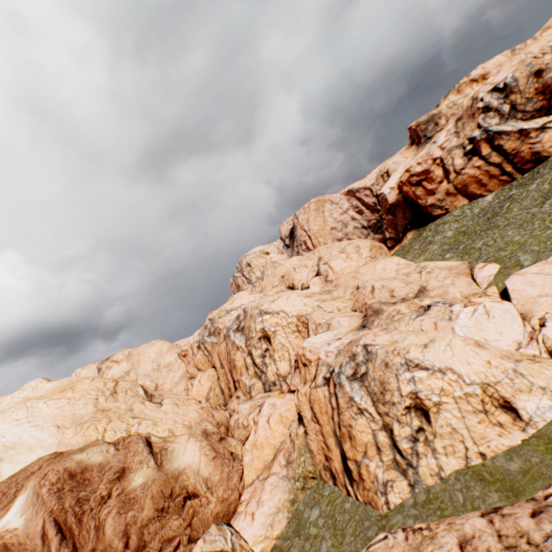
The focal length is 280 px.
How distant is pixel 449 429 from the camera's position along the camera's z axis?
1574cm

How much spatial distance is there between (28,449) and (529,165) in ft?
217

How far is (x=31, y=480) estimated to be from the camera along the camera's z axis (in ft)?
51.9

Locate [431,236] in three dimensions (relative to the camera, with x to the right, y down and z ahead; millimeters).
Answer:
(26793, -6754, 47500)

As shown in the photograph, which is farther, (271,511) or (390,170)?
(390,170)

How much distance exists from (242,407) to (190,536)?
1419 centimetres

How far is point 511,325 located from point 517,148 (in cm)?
3384

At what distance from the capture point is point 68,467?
675 inches

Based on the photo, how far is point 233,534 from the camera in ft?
64.7

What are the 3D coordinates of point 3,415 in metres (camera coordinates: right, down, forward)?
(-25.22, 12.91, 25.58)

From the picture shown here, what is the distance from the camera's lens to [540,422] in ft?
47.8

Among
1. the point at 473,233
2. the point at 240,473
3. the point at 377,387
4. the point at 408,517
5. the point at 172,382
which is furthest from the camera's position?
the point at 172,382

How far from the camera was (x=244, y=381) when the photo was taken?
4059cm

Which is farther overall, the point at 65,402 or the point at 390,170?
the point at 390,170

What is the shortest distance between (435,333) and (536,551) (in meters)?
17.7

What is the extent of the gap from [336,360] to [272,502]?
11.9 metres

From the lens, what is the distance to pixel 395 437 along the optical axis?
16609 mm

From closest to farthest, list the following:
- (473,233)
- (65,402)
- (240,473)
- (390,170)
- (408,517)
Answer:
(408,517), (240,473), (65,402), (473,233), (390,170)

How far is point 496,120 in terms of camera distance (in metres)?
40.4

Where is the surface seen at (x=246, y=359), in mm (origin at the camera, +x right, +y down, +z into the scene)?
(-4484, 12543, 41594)

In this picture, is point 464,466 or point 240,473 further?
point 240,473

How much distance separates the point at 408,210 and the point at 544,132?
76.0 feet

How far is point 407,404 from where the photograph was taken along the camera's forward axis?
1670 centimetres
